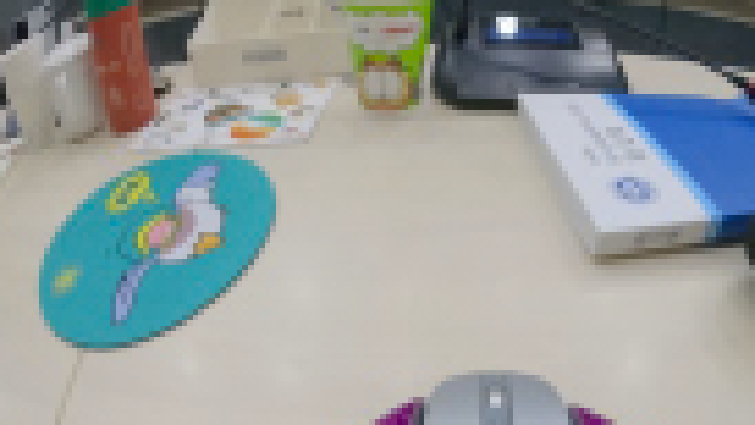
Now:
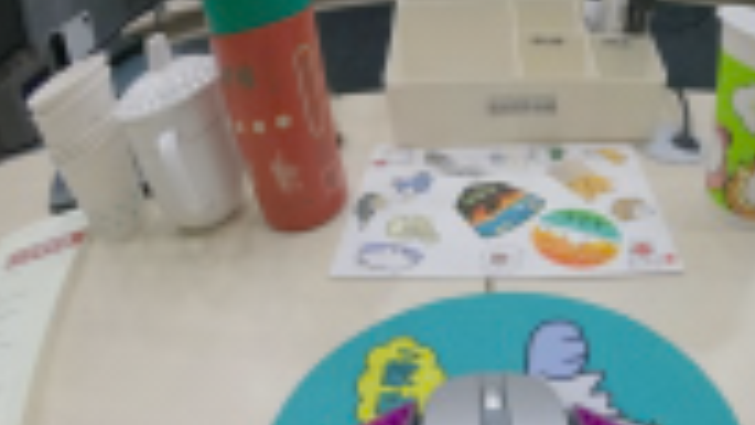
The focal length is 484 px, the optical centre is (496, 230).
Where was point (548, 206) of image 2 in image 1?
[254, 112]
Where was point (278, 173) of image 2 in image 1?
[113, 97]
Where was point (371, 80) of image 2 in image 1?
hidden
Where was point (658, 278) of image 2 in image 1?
[289, 146]
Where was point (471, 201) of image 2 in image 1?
[213, 112]
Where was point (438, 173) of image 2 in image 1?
[208, 100]
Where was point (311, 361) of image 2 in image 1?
[101, 187]
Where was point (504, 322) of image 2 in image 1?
[188, 164]
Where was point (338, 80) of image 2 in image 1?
hidden
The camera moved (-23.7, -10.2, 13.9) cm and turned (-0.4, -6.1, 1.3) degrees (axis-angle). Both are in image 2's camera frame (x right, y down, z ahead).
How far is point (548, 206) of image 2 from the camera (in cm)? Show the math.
In image 1: (254, 112)
Lens distortion: too large to triangulate
Depth ≈ 32.3 cm
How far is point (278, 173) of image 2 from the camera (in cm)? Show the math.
In image 1: (113, 97)
Lens distortion: too large to triangulate
Depth ≈ 27.7 cm
